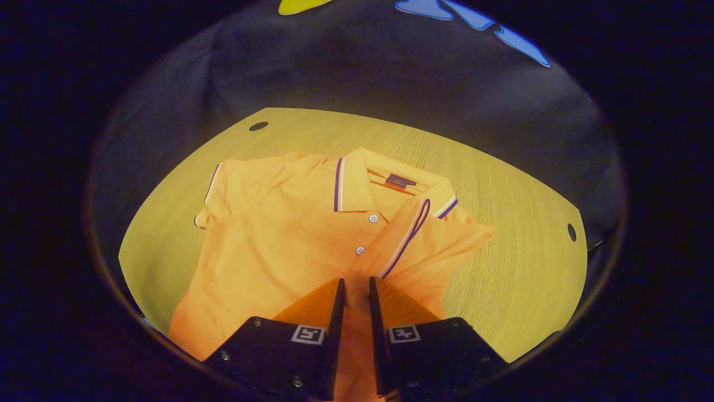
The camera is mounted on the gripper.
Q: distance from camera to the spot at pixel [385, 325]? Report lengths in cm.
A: 7.3
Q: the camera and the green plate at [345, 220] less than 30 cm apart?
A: Not in the image
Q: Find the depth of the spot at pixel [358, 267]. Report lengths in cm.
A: 15.8
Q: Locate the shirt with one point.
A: [290, 234]
